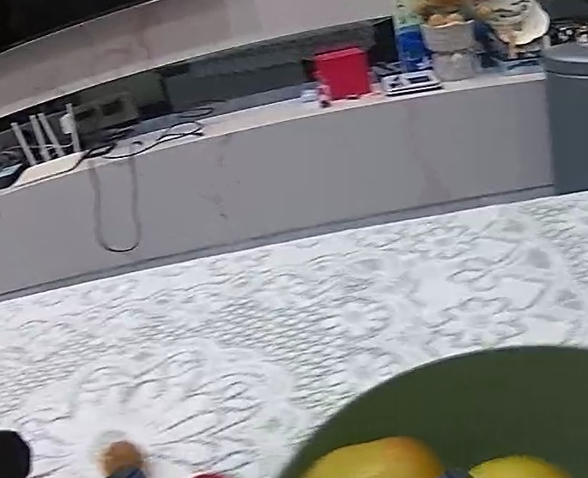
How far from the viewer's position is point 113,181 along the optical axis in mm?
1686

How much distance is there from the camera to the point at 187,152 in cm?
165.7

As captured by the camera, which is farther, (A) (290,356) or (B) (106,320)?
(B) (106,320)

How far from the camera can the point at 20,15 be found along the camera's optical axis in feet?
5.48

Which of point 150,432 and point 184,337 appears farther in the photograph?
point 184,337

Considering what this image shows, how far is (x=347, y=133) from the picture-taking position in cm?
162.7

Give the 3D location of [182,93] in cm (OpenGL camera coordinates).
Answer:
(-33.3, 44.2, -189.6)

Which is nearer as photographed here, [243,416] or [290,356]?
[243,416]

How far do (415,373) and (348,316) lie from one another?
0.708 ft

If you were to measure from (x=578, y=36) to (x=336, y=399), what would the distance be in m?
1.64

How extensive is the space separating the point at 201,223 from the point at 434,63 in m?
0.78

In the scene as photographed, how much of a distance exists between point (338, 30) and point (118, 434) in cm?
158.4

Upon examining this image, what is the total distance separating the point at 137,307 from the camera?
1.945ft

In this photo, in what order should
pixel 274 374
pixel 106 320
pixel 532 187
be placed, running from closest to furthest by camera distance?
1. pixel 274 374
2. pixel 106 320
3. pixel 532 187

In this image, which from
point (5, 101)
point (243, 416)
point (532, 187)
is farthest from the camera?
point (5, 101)

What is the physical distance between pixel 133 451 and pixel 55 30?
1.62 meters

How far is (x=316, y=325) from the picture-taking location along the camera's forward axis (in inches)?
19.48

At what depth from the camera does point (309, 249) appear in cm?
62.7

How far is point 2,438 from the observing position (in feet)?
0.56

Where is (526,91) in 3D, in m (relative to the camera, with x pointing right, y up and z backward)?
(0.591, 0.391, -1.553)

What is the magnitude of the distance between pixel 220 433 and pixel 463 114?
4.462 ft

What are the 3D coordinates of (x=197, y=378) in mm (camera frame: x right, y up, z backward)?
(-71, -101, -461)

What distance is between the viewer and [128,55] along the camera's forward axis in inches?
71.10
